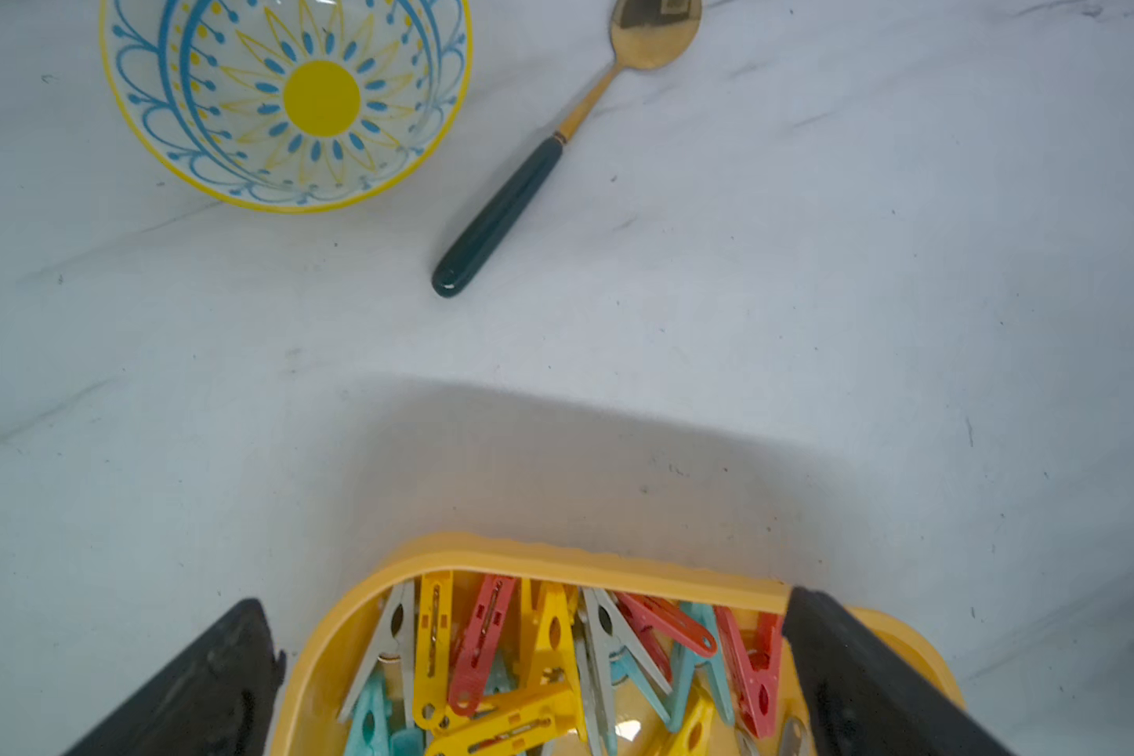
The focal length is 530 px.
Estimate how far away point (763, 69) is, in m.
0.269
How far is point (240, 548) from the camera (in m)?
0.214
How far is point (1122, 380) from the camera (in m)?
0.288
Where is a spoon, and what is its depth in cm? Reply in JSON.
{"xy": [562, 131], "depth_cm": 24.3}
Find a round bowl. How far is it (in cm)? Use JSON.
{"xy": [148, 32], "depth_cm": 18.5}
